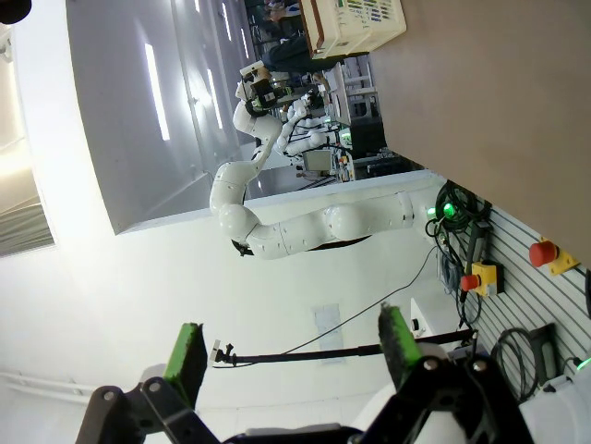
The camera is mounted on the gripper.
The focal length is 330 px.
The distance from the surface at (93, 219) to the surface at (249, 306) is one hundred thirty-one centimetres.
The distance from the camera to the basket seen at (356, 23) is sixty-three centimetres.
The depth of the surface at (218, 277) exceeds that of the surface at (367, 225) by one hundred twenty-three centimetres.
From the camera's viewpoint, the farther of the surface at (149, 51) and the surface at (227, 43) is the surface at (227, 43).
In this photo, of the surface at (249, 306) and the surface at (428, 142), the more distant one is the surface at (249, 306).
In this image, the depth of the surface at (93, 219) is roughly two hundred twelve centimetres.
